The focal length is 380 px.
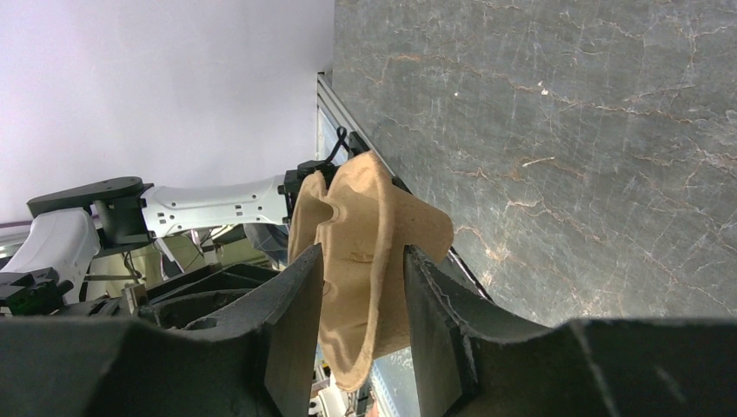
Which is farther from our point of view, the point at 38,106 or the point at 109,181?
the point at 38,106

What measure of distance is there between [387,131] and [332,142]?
0.840ft

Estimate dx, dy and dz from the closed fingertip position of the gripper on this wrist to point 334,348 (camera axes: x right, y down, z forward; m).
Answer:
(-0.013, 0.047, 0.022)

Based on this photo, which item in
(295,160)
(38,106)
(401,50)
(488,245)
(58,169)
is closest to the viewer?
(488,245)

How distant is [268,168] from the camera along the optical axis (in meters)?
0.891

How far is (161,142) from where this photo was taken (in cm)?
75.2

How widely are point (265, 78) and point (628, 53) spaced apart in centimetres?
66.6

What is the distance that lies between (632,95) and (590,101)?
27 millimetres

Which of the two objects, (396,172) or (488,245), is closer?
(488,245)

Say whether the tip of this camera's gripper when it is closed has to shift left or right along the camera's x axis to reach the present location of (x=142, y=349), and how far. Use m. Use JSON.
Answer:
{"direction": "left", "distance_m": 0.020}

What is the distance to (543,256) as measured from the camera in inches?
12.29

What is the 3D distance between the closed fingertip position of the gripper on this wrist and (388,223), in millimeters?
17

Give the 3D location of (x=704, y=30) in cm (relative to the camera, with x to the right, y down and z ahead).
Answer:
(16.7, -8.8, 18.5)

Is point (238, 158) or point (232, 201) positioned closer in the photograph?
point (232, 201)

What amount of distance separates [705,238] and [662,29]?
11.5 cm

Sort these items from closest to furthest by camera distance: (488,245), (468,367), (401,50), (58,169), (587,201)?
(468,367), (587,201), (488,245), (401,50), (58,169)

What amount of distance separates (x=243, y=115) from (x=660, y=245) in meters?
0.742

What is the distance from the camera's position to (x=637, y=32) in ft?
0.695

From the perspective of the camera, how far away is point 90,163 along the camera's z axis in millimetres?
726

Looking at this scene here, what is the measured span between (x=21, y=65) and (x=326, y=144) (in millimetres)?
522

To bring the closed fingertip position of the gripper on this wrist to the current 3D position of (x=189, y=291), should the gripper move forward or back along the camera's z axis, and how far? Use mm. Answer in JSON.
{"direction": "forward", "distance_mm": 102}

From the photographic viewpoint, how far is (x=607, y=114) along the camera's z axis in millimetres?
237

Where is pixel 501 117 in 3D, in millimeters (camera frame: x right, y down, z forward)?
(117, -80, 325)

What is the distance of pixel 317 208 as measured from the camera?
0.981 ft

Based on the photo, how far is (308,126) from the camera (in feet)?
2.836

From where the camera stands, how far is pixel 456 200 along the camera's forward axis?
1.356 ft

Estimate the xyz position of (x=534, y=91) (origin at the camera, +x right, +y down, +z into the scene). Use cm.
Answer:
(12.9, -9.0, 28.6)
